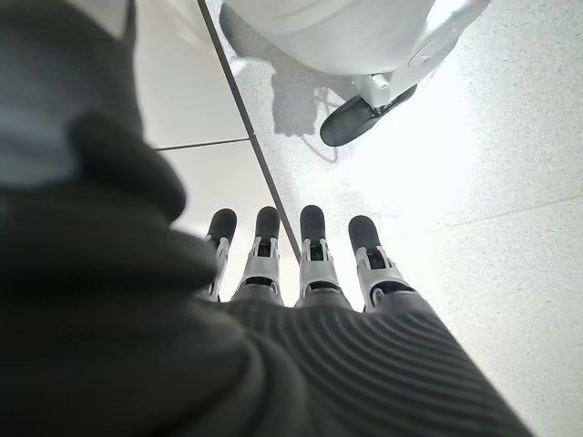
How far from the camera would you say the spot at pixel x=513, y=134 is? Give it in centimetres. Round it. Around 44 centimetres.
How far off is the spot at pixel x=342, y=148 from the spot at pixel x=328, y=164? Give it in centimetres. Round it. Around 4 centimetres.
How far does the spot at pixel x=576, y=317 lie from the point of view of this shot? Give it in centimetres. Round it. Around 48 centimetres.
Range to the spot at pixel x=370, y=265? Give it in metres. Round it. Around 0.10 metres.
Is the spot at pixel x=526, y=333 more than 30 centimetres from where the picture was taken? Yes.
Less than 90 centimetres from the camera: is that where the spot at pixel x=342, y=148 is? Yes.
